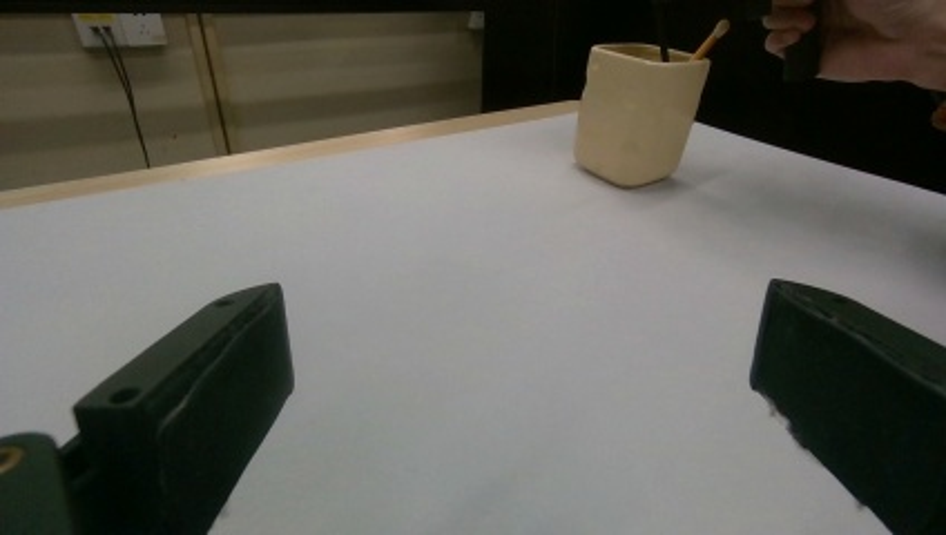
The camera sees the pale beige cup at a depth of 0.392 metres.
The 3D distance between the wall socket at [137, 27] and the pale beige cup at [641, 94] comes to 1.283 metres.
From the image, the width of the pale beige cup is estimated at 0.098 metres.
